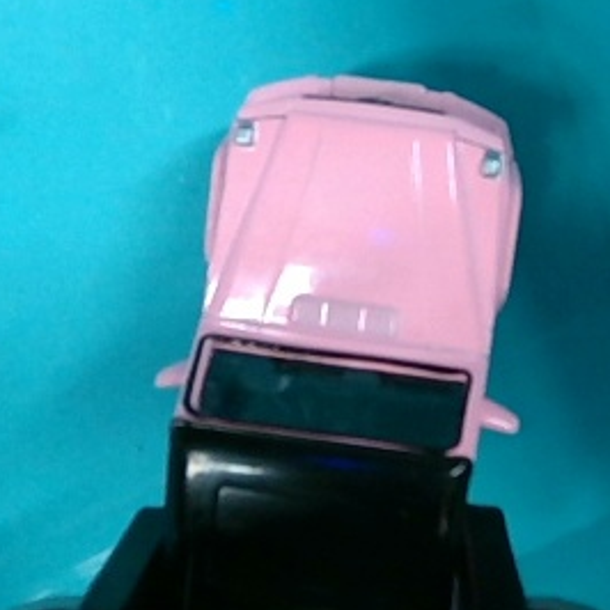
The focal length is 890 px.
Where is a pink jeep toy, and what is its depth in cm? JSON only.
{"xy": [363, 205], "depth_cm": 14.6}
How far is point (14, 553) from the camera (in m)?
0.212
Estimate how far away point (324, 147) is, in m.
0.147
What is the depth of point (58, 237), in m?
0.192
